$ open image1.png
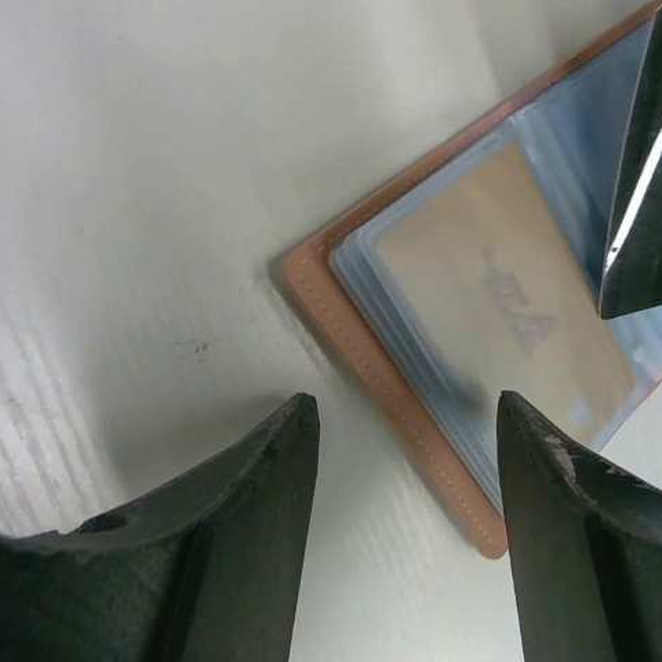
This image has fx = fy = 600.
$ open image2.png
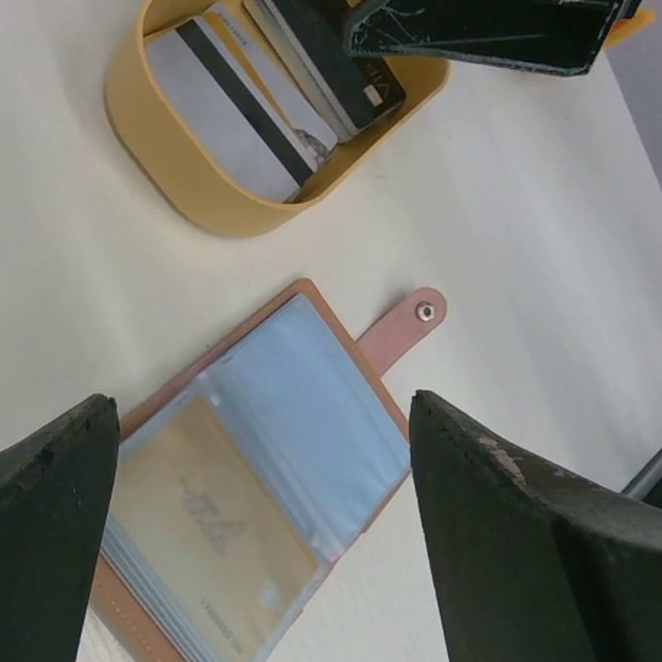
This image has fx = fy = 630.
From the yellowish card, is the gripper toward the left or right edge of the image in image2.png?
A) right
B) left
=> A)
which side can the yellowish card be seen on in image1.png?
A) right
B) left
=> A)
